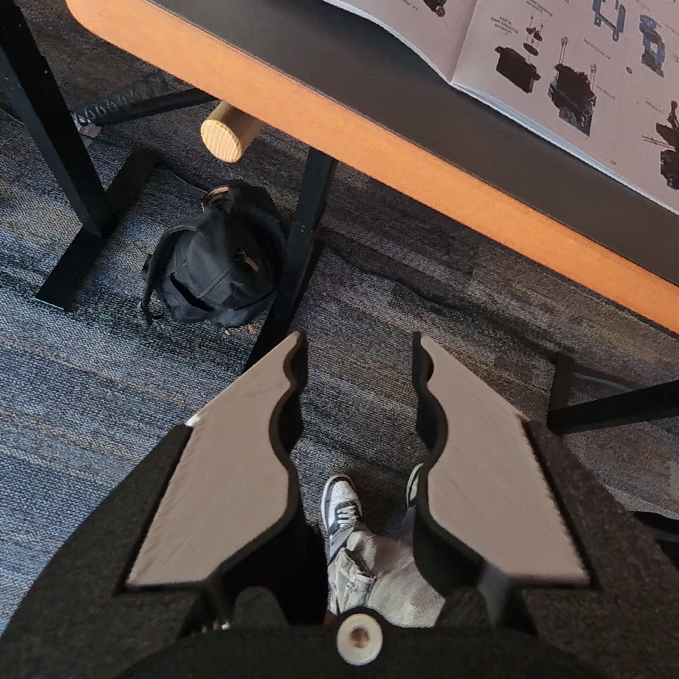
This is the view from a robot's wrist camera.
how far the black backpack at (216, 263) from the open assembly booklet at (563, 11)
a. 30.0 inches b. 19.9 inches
a.
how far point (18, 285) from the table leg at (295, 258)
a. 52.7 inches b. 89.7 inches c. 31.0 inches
c.
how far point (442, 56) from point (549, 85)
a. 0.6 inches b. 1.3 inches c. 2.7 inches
c.
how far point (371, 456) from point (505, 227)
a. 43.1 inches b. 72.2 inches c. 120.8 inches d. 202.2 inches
a.
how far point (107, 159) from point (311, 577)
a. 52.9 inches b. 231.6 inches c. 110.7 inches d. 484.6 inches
a.
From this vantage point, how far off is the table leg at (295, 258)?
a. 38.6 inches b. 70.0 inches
a.
